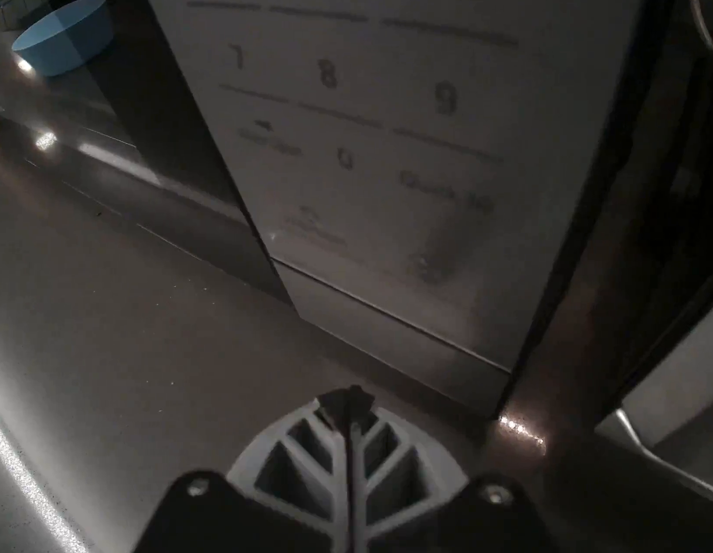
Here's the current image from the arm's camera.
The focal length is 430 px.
* **the silver control panel at [396, 104] distance from viewpoint:** 2.5 in
* **pixel [412, 94] distance from lens:** 2.4 in
* **pixel [454, 435] camera depth:** 6.0 in
* **3D dist the silver control panel at [396, 104] to pixel [76, 425]:** 7.9 in
* **sensor-to-pixel [395, 285] distance:** 4.2 in
* **z offset pixel [692, 363] from pixel [614, 141]:** 1.0 in
